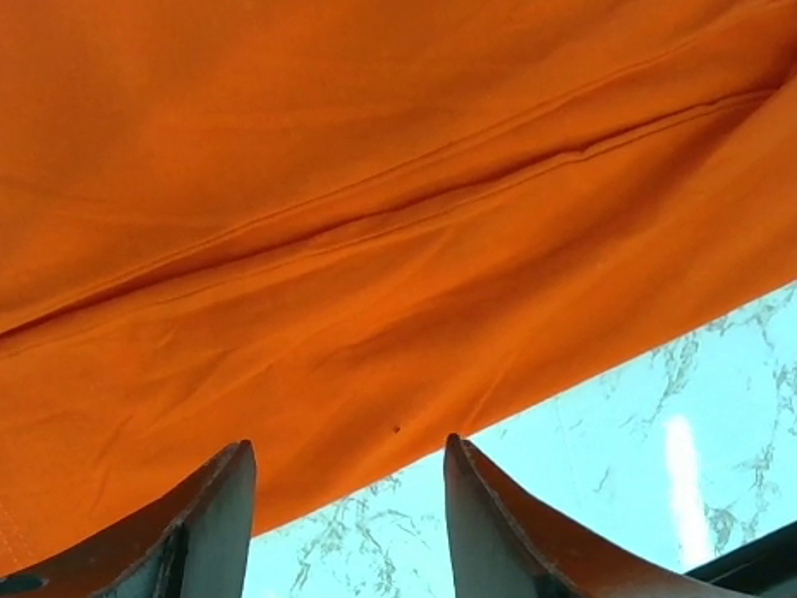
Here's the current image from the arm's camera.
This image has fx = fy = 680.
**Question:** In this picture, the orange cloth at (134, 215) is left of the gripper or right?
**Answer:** left

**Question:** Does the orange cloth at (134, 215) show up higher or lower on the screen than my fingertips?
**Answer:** higher

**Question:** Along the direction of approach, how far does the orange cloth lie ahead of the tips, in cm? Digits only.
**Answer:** 10.4

